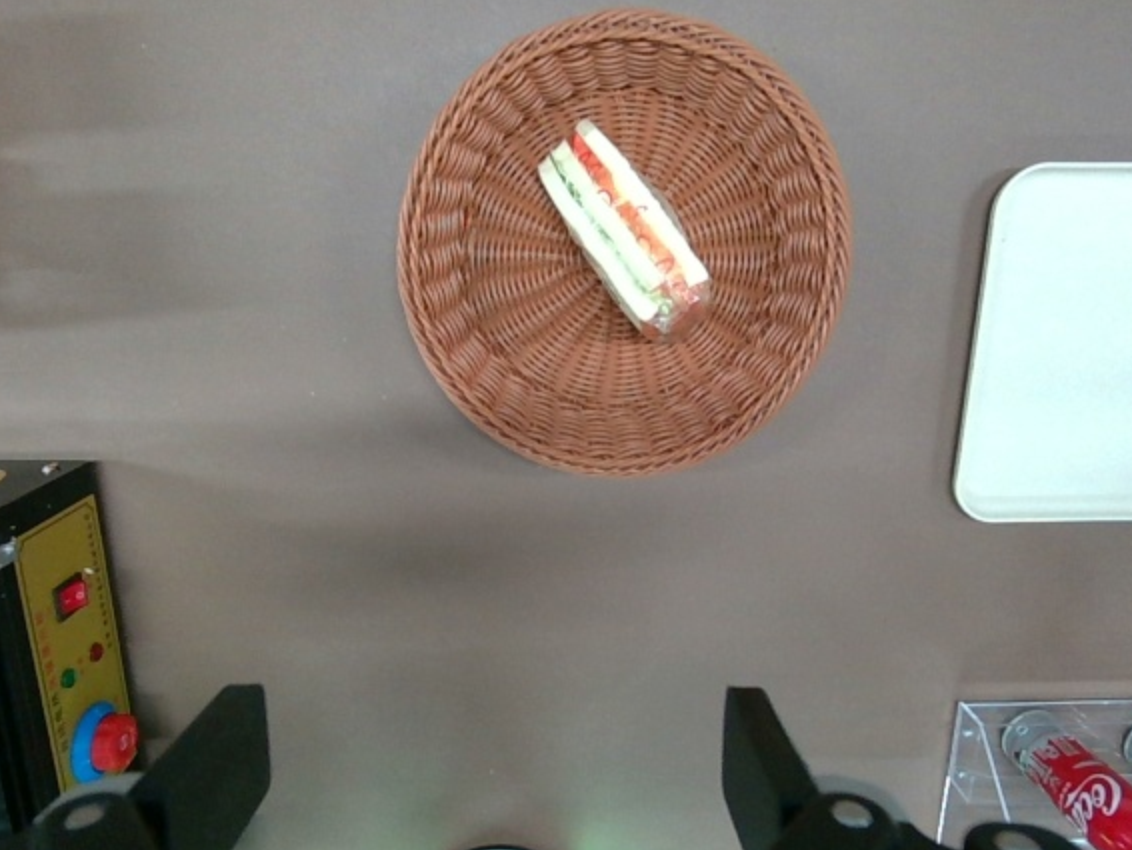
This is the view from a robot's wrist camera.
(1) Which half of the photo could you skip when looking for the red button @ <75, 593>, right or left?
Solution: right
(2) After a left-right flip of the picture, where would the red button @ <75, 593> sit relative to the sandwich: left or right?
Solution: right
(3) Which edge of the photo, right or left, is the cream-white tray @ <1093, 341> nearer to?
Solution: right
